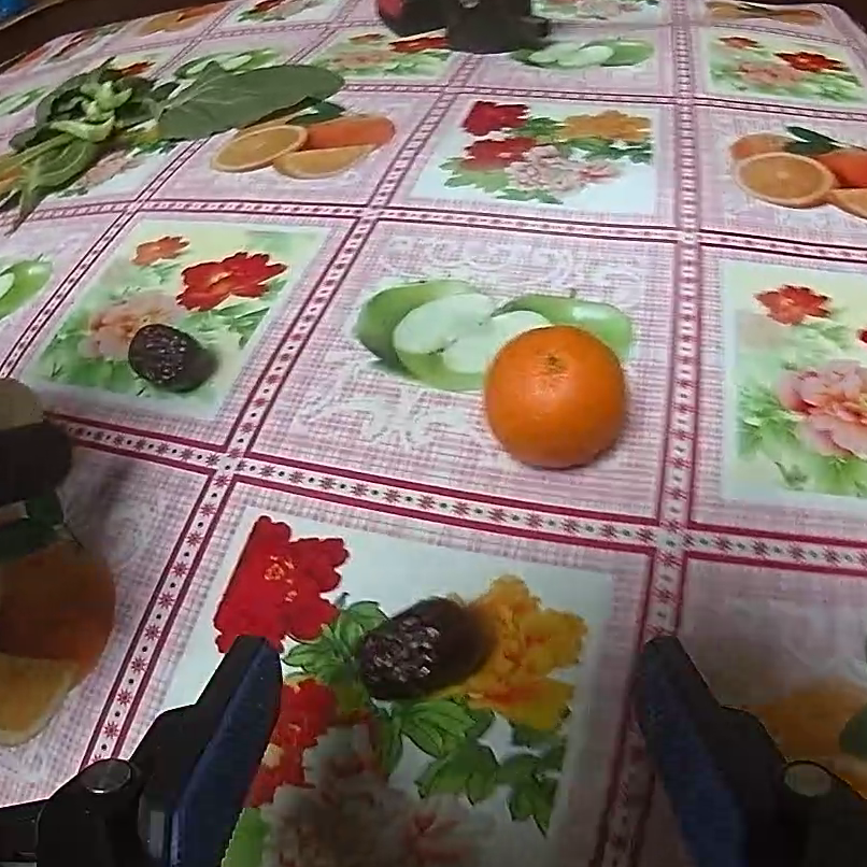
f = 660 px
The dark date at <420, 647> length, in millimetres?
30mm
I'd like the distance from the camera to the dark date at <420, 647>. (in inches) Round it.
5in
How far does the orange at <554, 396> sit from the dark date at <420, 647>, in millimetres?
64mm
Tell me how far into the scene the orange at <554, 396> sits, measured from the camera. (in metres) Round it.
0.15m
